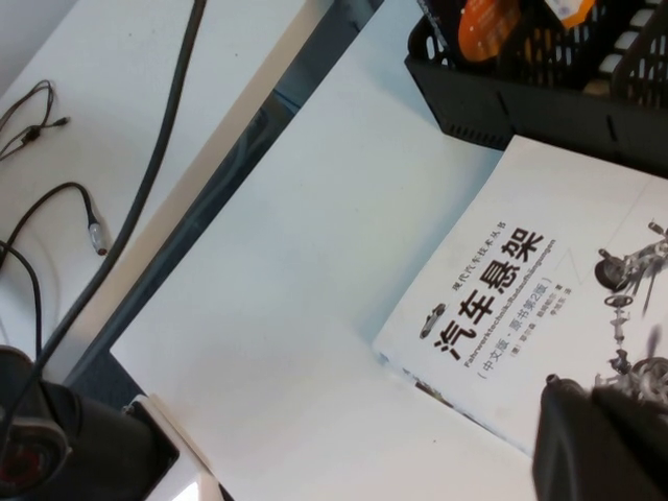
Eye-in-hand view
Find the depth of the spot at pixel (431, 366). 42.5 cm
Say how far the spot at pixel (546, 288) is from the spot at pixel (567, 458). 32.7 cm
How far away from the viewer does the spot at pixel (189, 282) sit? 63.4 cm
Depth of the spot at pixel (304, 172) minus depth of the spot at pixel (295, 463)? 15.5 cm
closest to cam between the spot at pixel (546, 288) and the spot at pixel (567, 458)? the spot at pixel (567, 458)
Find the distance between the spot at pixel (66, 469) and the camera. 43.2 cm
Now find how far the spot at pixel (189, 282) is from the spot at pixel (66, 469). 23.8 cm
